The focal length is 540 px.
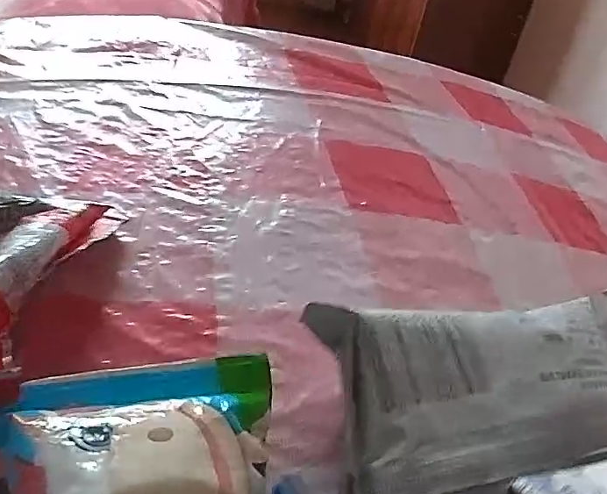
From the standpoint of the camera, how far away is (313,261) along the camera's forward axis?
193mm

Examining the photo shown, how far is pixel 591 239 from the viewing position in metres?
0.27

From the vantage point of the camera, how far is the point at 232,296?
171mm

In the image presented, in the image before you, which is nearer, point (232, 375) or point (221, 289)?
point (232, 375)

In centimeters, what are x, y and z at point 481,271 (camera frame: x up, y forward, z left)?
(-0.7, 21.7, -7.5)

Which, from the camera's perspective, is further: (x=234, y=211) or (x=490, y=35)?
(x=490, y=35)

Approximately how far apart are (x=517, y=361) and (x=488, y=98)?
28.9cm

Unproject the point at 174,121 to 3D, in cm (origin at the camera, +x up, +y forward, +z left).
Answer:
(6.0, 24.5, 5.7)

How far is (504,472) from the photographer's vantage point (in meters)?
0.12

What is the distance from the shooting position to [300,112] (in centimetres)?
27.9

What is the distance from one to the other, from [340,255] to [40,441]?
5.20 inches

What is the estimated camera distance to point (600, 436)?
13.7cm

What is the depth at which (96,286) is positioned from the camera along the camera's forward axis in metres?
0.16

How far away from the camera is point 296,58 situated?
1.101 feet

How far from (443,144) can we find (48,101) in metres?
0.21

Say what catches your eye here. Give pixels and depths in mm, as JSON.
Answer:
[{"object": "checked table", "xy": [374, 168], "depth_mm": 254}, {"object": "grey pouch", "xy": [488, 387], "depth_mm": 129}]

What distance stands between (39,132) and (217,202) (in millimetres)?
92
